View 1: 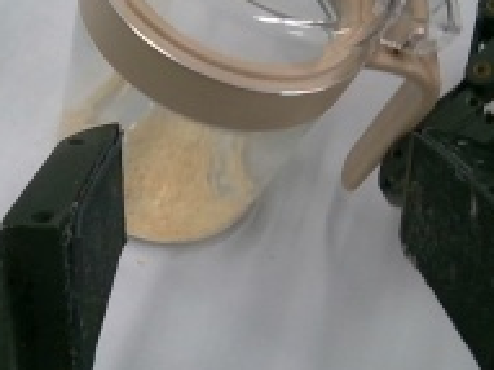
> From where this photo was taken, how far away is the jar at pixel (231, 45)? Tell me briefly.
It's 0.133m away.
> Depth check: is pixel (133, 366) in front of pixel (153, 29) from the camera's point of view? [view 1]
no
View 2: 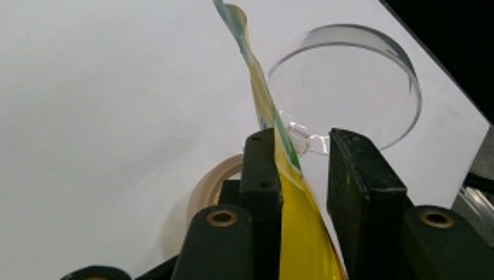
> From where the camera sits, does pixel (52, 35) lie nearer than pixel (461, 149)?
yes
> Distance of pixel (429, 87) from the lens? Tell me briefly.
0.447m from the camera.
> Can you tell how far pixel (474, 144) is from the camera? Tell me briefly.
0.443m from the camera.
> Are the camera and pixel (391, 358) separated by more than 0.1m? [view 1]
yes
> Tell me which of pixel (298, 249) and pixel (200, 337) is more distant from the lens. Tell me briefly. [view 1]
Pixel (298, 249).
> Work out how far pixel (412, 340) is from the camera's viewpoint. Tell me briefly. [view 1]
That's 0.220m.
